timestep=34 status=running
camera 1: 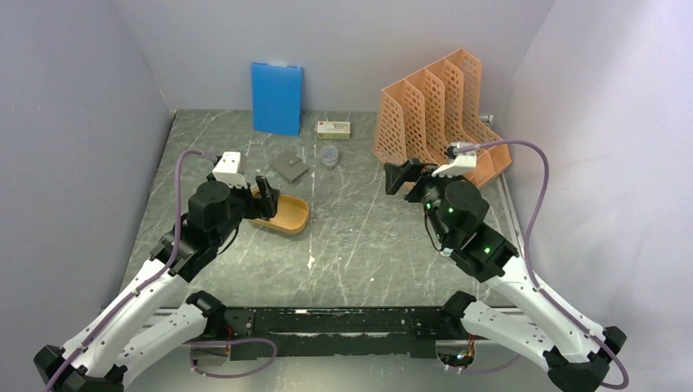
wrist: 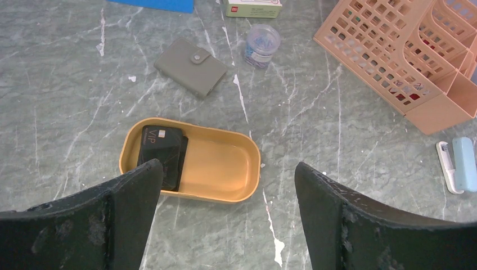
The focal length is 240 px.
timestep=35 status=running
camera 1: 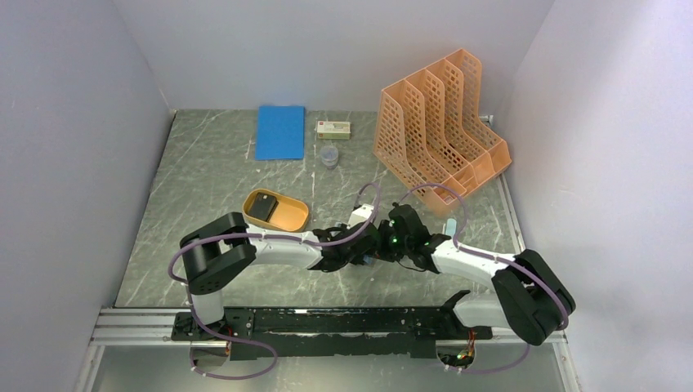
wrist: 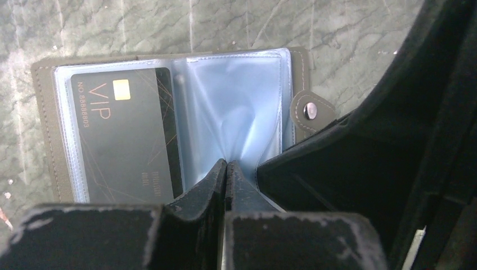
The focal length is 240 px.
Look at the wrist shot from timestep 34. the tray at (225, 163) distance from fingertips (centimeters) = 23.5
